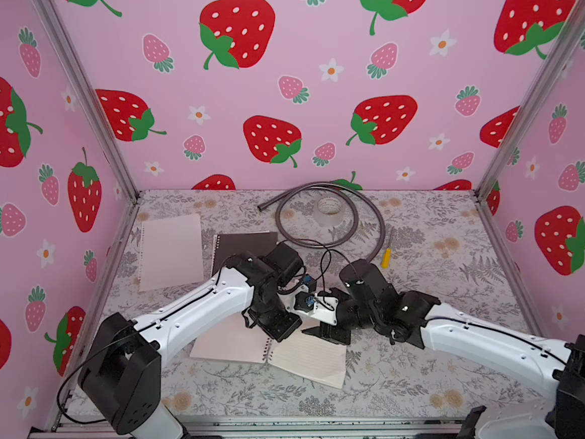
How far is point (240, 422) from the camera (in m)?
0.823
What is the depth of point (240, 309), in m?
0.577
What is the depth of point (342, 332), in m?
0.716
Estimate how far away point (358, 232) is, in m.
1.138
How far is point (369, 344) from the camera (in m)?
0.911
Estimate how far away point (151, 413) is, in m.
0.478
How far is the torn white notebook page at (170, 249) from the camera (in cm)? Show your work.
Physical size ≈ 18.0 cm
Edges: (140, 250), (201, 248)
Apparent size = √((201 − 140)² + (250 − 248)²) = 61 px
Focal length ≈ 370 px
Depth = focal length × physical size ÷ apparent size = 370 × 18.0 ÷ 61 = 109.2 cm
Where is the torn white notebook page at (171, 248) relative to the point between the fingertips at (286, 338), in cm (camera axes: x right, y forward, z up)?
-34.7, 28.5, 18.0
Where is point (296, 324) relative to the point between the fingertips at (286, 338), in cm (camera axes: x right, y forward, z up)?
1.9, -9.1, 5.4
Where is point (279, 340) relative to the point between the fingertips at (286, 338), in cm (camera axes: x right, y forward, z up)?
-1.3, -10.5, 2.7
